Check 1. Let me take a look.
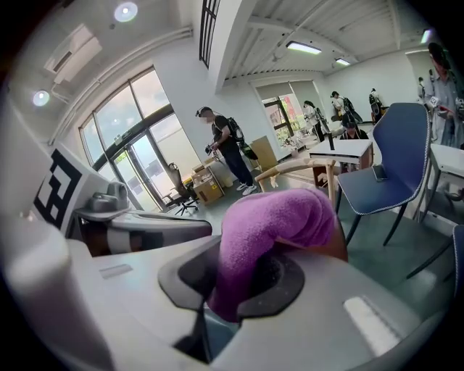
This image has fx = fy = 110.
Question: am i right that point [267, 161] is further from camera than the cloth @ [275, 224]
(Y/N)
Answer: Y

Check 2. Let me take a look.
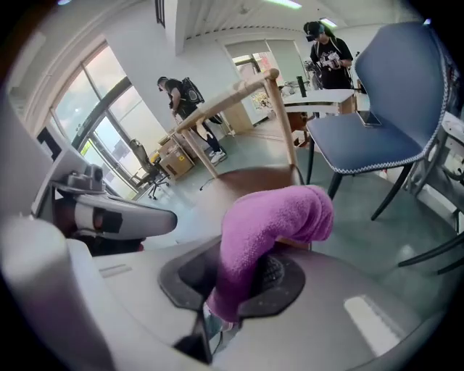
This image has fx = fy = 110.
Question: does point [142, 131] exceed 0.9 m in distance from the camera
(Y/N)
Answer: Y

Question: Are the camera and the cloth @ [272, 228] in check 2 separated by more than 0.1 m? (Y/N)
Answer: N

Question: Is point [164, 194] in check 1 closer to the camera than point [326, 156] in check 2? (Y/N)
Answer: N

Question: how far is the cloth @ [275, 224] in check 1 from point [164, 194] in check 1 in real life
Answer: 3.59 m

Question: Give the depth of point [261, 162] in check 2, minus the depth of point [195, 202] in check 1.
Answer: -1.55 m

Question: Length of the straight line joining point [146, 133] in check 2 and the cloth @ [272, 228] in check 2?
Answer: 3.29 m

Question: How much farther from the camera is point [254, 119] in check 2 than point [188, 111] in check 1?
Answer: 0.42 m

